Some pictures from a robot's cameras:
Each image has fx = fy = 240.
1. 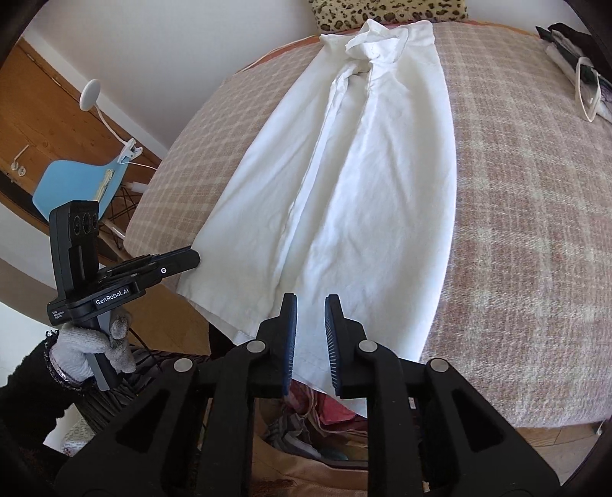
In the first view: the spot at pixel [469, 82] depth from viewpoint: 15.9 cm
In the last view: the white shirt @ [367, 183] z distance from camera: 16.8 cm
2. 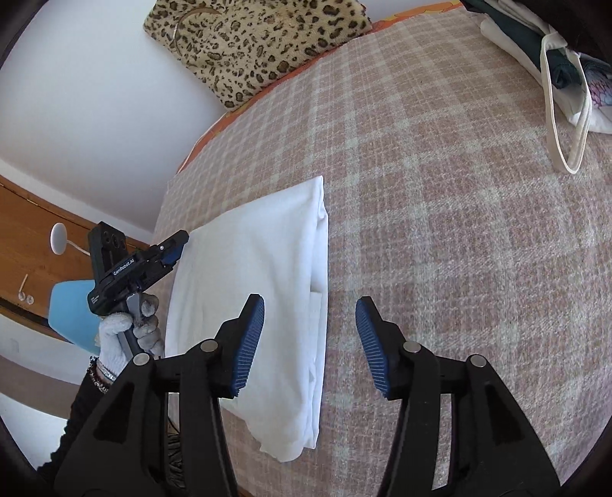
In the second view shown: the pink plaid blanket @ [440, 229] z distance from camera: 13.0 cm
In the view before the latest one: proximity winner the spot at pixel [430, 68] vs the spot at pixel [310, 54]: the spot at pixel [430, 68]
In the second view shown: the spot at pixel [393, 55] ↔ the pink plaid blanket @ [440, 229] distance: 22.0 cm
